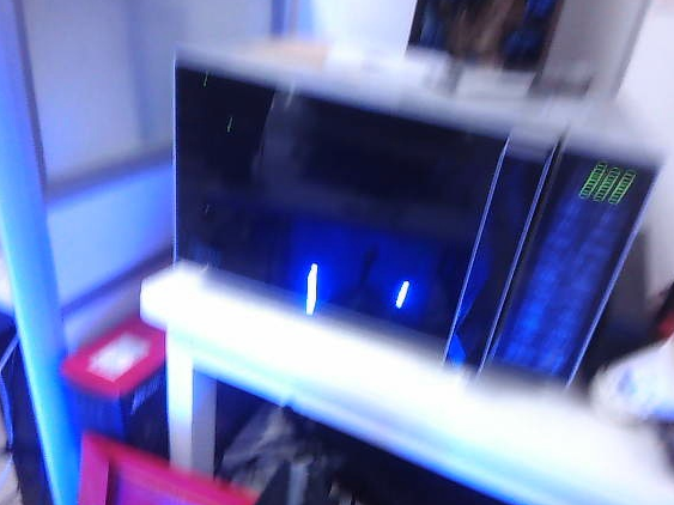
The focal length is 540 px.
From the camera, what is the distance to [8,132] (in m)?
0.58

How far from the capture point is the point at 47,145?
0.65 metres

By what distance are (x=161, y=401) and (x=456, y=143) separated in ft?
1.81

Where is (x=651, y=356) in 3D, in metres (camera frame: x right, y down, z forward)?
(0.295, 0.097, 0.506)

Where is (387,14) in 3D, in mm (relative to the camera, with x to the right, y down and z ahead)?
(93, -439, 1013)

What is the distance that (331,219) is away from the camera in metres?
0.56

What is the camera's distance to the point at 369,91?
478 mm

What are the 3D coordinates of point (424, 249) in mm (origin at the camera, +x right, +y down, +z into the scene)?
(85, -3, 527)

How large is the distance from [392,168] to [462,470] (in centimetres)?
31.5

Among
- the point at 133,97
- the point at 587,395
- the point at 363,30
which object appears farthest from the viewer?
the point at 363,30

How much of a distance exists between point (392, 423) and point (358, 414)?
0.04 meters

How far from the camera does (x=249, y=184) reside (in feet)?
1.91

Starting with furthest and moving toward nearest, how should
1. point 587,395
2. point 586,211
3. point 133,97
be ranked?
point 133,97, point 587,395, point 586,211

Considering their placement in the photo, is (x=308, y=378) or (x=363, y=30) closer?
(x=308, y=378)

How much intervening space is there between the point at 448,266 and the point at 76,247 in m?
0.48

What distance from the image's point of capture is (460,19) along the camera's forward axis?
2.802 ft

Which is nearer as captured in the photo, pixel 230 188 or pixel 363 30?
pixel 230 188

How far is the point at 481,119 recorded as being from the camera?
447 millimetres

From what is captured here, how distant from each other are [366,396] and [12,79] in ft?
1.58

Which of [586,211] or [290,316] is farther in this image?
[290,316]

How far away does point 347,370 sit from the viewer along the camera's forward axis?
56.1cm

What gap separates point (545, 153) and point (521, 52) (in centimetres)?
46.1

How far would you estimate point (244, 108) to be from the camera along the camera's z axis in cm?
54.3
